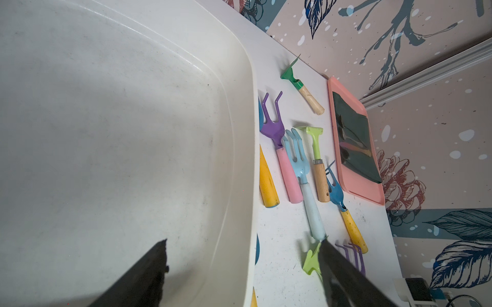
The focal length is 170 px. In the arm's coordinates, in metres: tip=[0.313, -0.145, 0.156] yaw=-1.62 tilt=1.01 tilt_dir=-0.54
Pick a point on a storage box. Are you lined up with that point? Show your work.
Storage box: at (133, 119)
Going straight down, the gripper lands at: (172, 235)
Error right in the image ~ -0.062 m
Error up in the image ~ 0.121 m
Image right, in the arm's axes = (cos(yaw), sin(yaw)) = (cos(-1.62), sin(-1.62)) = (-0.049, -0.999)
Image up, in the arm's axes = (-sin(yaw), cos(yaw)) = (0.999, -0.049)
Move = error right * image right + error up * image up = -0.062 * (-0.049, -0.999) + 0.121 * (0.999, -0.049) = (0.124, 0.056) m
Target = tip + move = (0.313, -0.145) + (0.124, 0.056) = (0.437, -0.089) m
Length of the move = sqrt(0.124**2 + 0.056**2) = 0.136 m
Lined up (within 0.02 m)? 0.136 >= 0.02, so no
